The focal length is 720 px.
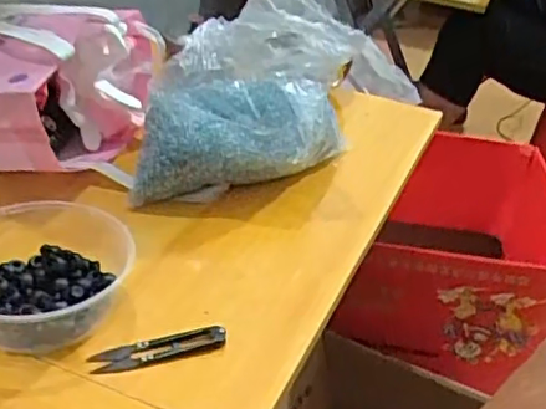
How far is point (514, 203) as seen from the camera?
1.254 m

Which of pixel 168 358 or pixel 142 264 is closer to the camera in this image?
pixel 168 358

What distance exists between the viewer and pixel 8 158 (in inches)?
26.87

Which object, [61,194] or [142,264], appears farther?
[61,194]

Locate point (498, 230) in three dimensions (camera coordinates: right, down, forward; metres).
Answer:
(0.403, 0.047, 1.286)

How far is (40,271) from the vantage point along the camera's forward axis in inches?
23.18

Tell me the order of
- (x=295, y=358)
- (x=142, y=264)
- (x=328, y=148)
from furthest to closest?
(x=328, y=148)
(x=142, y=264)
(x=295, y=358)

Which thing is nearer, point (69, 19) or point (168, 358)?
point (168, 358)

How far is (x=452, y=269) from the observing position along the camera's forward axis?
94.8 centimetres

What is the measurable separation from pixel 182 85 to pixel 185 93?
1.1 cm

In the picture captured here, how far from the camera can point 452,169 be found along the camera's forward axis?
3.933ft

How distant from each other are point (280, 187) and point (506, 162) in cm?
58.9

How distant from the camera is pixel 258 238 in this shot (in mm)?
689

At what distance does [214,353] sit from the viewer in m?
0.560

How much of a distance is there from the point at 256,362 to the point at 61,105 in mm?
372

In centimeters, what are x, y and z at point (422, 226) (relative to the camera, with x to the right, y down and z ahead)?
(26.2, 3.9, 126.5)

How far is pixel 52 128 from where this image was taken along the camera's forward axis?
2.463 ft

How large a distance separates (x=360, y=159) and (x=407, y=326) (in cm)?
28.4

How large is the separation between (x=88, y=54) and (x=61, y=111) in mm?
70

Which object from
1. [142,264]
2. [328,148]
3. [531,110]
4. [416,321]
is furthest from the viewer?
[531,110]

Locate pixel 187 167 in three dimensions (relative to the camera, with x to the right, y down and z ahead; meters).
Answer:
(-0.082, -0.036, 0.691)

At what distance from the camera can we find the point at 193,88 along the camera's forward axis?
71.2 cm

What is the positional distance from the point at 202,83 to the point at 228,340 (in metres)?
0.267
